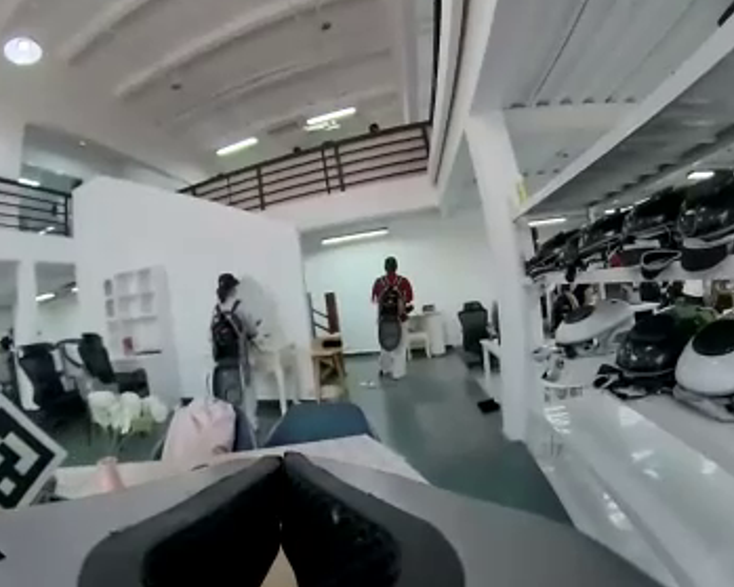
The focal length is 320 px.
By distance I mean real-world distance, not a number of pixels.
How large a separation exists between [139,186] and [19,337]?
2793 mm

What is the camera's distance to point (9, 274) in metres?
2.878

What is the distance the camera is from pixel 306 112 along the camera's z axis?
6946 millimetres

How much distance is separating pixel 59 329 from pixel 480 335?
7.288m

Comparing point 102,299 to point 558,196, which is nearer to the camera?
point 558,196

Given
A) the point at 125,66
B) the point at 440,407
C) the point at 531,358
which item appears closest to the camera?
the point at 531,358

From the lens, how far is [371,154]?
4.839m

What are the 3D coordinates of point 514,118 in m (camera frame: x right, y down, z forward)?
(1.342, -1.490, 2.621)

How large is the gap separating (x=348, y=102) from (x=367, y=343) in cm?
560.8

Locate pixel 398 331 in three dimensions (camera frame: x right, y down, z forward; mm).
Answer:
(405, 475, 4104)

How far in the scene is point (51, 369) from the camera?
2.485 metres

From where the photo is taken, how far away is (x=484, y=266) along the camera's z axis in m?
5.444

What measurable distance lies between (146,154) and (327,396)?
6.134 metres

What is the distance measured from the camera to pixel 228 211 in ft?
11.077

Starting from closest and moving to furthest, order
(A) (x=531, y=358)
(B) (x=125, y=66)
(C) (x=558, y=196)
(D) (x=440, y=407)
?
1. (C) (x=558, y=196)
2. (A) (x=531, y=358)
3. (D) (x=440, y=407)
4. (B) (x=125, y=66)

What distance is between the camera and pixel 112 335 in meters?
3.380

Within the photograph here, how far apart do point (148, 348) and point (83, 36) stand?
220.97 inches

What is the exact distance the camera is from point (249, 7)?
13.418ft

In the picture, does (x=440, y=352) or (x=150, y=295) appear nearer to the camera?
(x=150, y=295)

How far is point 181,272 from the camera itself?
3.407 meters

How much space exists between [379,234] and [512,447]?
4071mm

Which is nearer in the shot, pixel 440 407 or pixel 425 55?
pixel 440 407

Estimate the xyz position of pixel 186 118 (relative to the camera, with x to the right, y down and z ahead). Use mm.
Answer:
(-3889, -4098, 5924)
